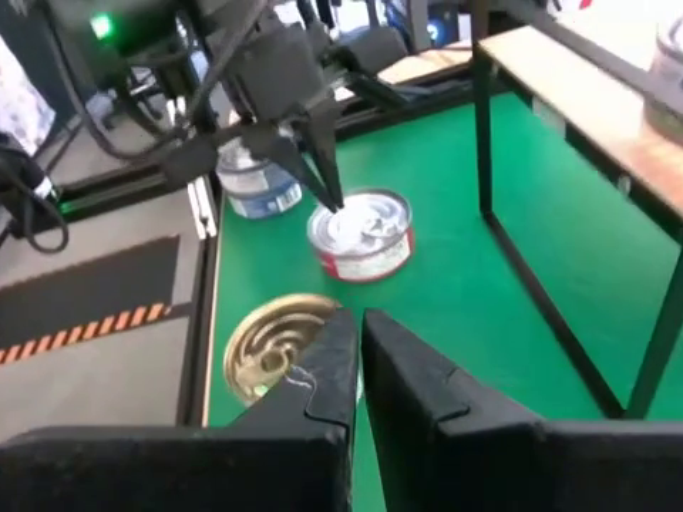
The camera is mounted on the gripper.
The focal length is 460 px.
Distance from camera: which is greater, point column 621, row 219 or point column 246, row 131? -> Point column 621, row 219 is deeper.
Estimate the depth separation of point column 154, row 344 relative to the gold-lidded round tin seen at column 275, row 342. (Unit: cm) -> About 120.1 cm.
Would you say point column 477, row 222 or point column 244, row 97 is farther from the camera? -> Point column 477, row 222, by depth.
Estimate the real-world distance between point column 477, row 222 and the gold-lidded round tin seen at column 275, row 342. (Unit: cm) -> My estimate is 20.4 cm.
Along the viewing direction, how far away is point column 436, row 336? (Unit: cm) -> 32.1 cm.
From the camera's point of view, is point column 249, row 326 more than 10 cm away? -> Yes.
